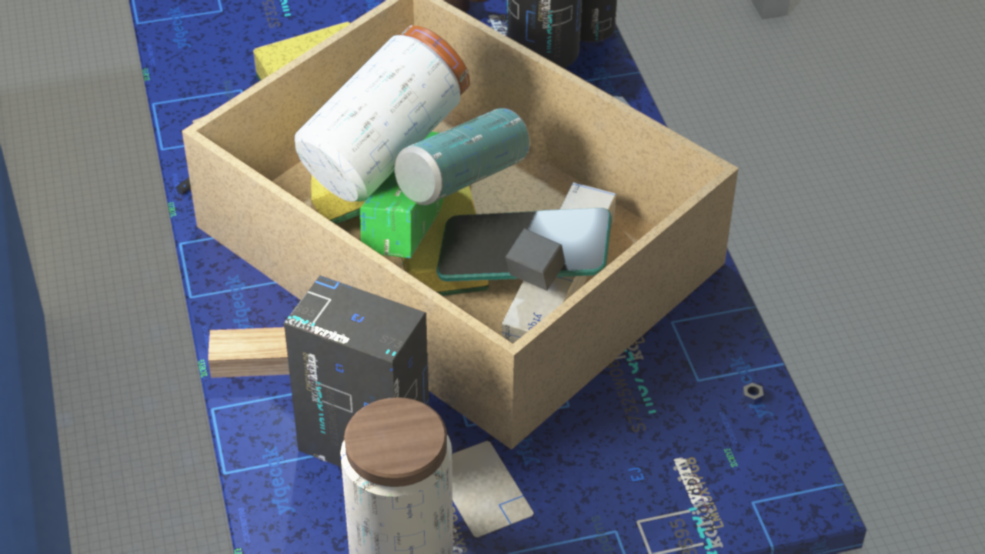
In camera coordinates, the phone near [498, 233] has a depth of one hundred sixty centimetres.
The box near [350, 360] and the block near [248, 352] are twenty centimetres apart.
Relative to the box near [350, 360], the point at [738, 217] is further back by one hundred fifty-eight centimetres.
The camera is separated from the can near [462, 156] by one hundred fifty-four centimetres.
